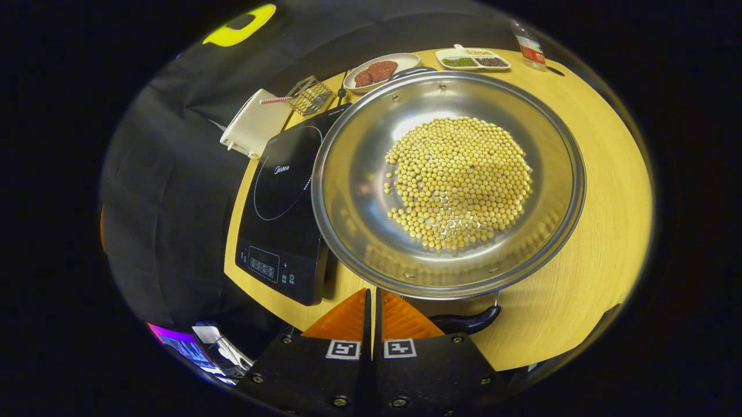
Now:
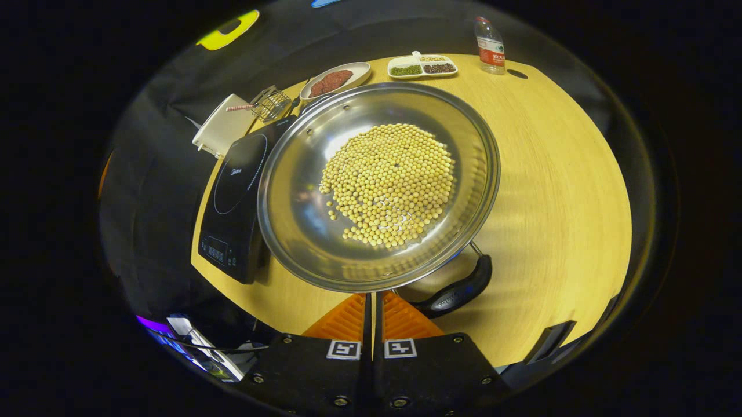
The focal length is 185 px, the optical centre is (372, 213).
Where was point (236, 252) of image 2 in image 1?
[293, 267]
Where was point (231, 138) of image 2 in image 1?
[267, 135]
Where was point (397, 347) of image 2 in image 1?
on the gripper
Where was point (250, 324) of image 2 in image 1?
[287, 330]
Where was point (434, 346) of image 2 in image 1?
on the gripper
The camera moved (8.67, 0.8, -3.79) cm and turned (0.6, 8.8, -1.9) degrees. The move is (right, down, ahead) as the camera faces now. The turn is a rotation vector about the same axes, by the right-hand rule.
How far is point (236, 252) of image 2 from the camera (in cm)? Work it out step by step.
Same point in image 1: (293, 267)
Lens distortion: too large to triangulate
Depth by eye ≈ 24.1 cm
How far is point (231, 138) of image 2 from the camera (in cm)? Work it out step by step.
Same point in image 1: (267, 135)
Lens distortion: too large to triangulate
Depth by eye ≈ 41.3 cm
